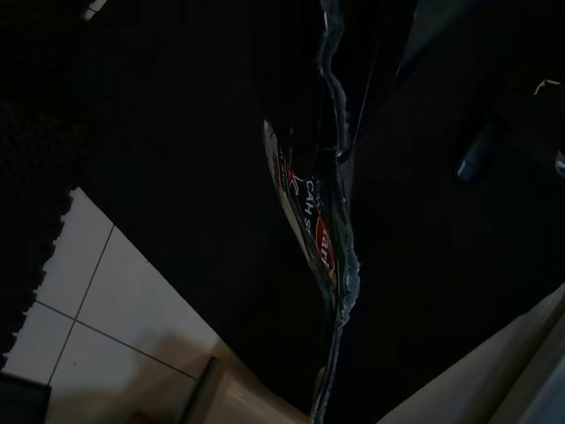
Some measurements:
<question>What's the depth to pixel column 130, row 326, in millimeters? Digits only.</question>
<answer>772</answer>
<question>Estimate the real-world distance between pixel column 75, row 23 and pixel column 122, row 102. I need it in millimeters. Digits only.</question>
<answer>159</answer>
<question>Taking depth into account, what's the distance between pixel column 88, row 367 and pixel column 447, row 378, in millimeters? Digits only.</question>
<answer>786</answer>
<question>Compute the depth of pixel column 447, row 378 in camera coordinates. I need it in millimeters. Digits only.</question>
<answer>745</answer>
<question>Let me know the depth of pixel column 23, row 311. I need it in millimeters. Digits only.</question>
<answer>759</answer>
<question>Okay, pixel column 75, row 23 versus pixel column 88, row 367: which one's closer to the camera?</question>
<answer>pixel column 75, row 23</answer>
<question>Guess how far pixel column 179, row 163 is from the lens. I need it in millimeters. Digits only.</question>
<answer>692</answer>
